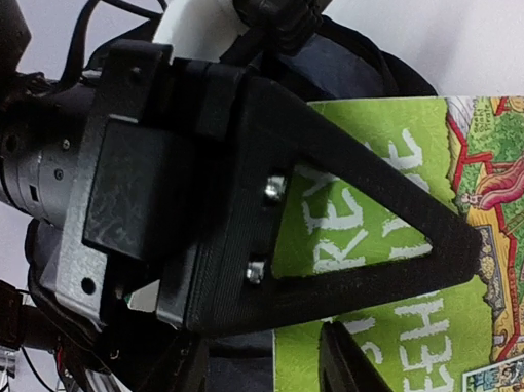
To line up with the green cover near (408, 332), the gripper must shift right.
